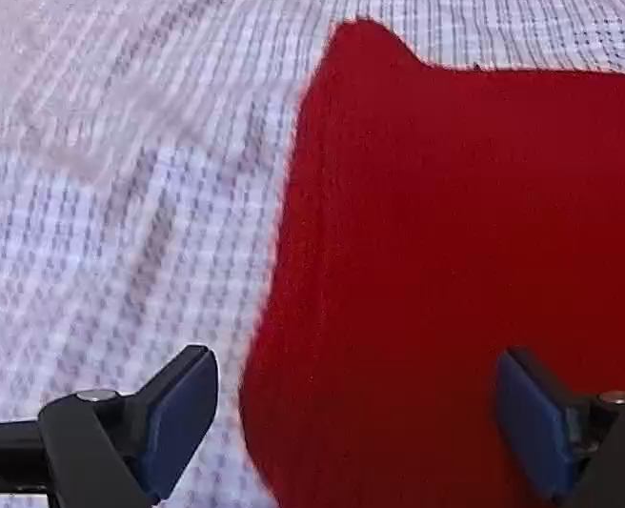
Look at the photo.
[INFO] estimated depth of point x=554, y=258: 223 millimetres.
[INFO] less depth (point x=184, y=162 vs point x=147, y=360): Point x=147, y=360.
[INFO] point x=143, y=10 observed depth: 386 millimetres.
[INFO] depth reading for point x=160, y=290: 245 millimetres.
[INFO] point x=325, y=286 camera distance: 226 millimetres.
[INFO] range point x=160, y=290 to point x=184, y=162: 64 millimetres.
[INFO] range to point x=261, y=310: 234 millimetres.
